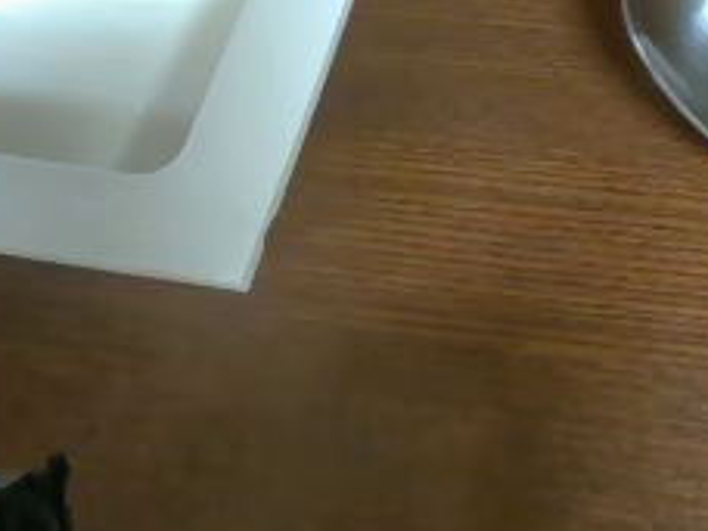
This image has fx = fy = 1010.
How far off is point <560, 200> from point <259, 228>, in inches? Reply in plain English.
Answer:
Between point <259, 228> and point <560, 200>, the distance is 2.7 inches.
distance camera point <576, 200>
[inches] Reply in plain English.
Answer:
The range from the camera to point <576, 200> is 8.2 inches.
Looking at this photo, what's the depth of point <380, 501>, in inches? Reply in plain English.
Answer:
The picture puts point <380, 501> at a depth of 7.5 inches.
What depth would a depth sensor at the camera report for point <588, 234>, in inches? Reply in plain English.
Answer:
Point <588, 234> is at a depth of 8.1 inches.
